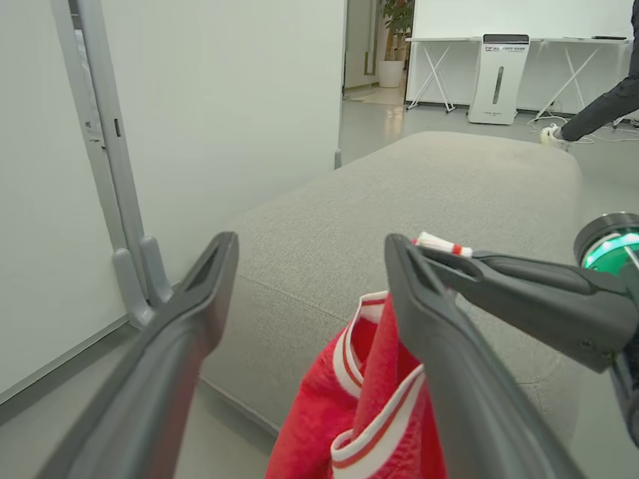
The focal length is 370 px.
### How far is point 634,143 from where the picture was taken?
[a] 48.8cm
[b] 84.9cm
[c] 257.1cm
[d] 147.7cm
[c]

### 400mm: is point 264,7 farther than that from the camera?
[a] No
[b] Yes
[b]

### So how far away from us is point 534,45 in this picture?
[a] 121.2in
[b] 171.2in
[a]

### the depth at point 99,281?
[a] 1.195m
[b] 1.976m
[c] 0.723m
[c]

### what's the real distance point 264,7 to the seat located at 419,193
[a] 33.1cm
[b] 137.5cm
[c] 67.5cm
[c]

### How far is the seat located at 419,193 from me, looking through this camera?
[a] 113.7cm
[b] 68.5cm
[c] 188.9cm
[b]

